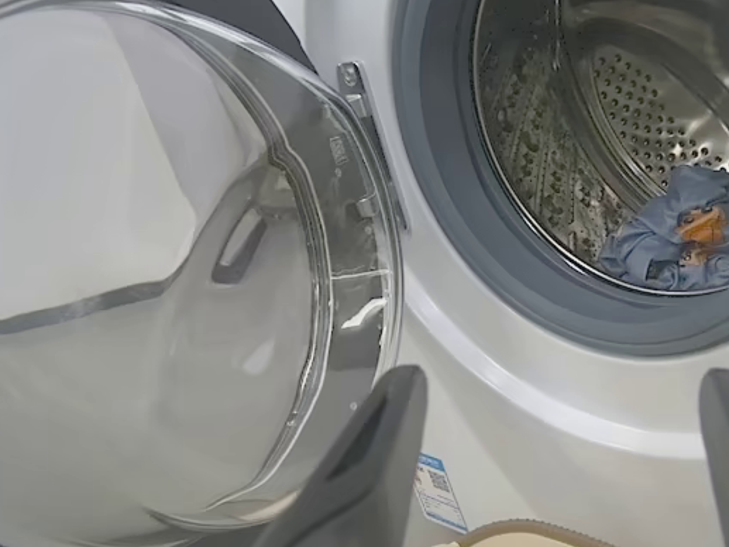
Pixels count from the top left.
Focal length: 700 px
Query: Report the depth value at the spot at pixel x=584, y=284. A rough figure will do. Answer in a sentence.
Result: The distance from the camera to the spot at pixel x=584, y=284 is 51 centimetres.
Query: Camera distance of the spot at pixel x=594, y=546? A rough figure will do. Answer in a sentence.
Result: From the viewpoint of this photo, the spot at pixel x=594, y=546 is 49 centimetres away.
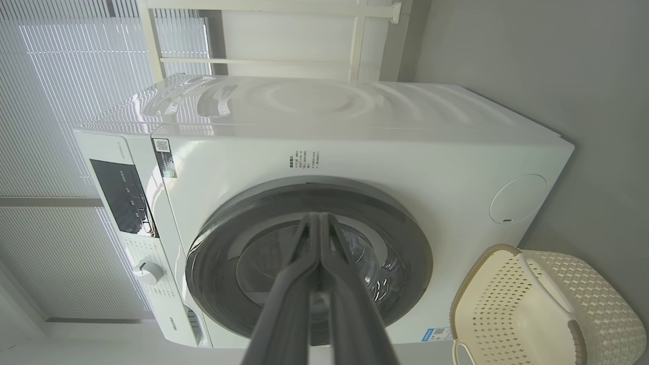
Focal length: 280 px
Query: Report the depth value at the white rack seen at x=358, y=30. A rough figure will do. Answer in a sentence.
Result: The distance from the camera to the white rack seen at x=358, y=30 is 99 centimetres.
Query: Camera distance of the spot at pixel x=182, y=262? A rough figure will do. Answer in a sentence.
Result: From the viewpoint of this photo, the spot at pixel x=182, y=262 is 52 centimetres away.
